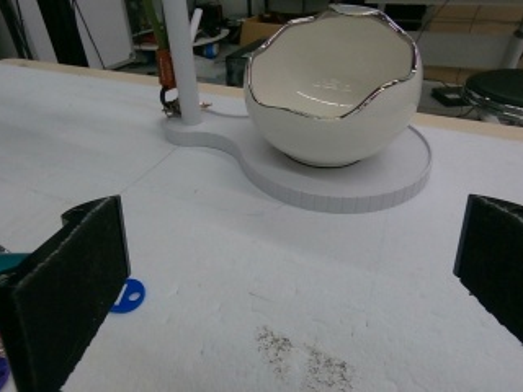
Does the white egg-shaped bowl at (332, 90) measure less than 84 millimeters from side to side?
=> no
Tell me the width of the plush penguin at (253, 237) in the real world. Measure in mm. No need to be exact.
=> The camera can't see the plush penguin from here.
